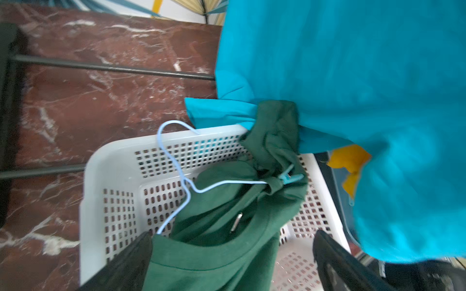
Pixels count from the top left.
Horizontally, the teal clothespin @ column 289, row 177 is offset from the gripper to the right.
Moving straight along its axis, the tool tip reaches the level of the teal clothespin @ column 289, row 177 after 6.5 inches.
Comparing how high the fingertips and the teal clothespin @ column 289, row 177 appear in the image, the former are lower.
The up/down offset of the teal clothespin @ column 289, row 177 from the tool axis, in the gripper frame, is 3.4 inches down.
